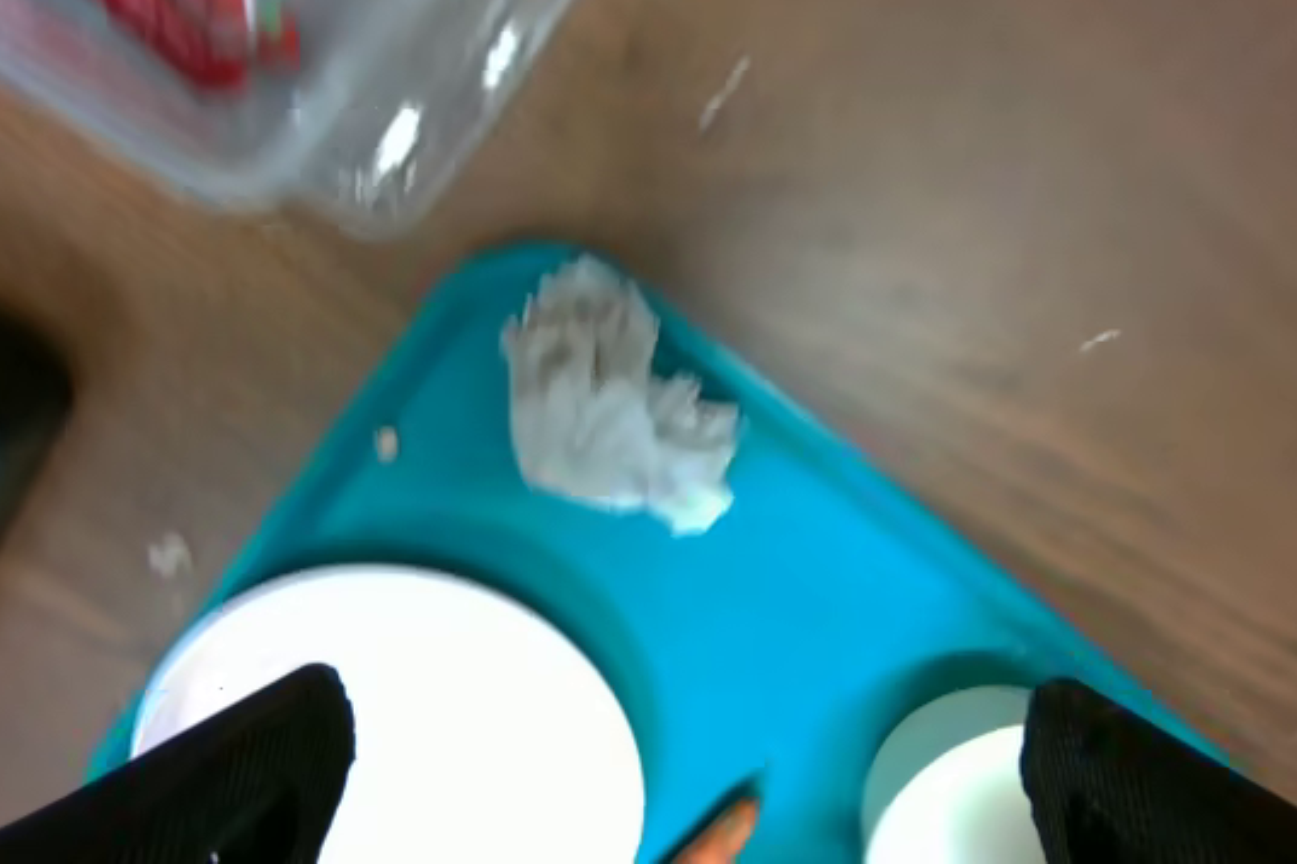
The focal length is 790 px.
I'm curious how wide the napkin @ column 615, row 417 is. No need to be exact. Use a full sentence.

The estimated width of the napkin @ column 615, row 417 is 0.05 meters.

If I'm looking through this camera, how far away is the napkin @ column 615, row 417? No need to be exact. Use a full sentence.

From where the picture was taken, the napkin @ column 615, row 417 is about 0.25 meters away.

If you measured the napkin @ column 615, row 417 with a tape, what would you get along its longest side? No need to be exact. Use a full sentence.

The physical length of the napkin @ column 615, row 417 comes to roughly 0.10 meters.

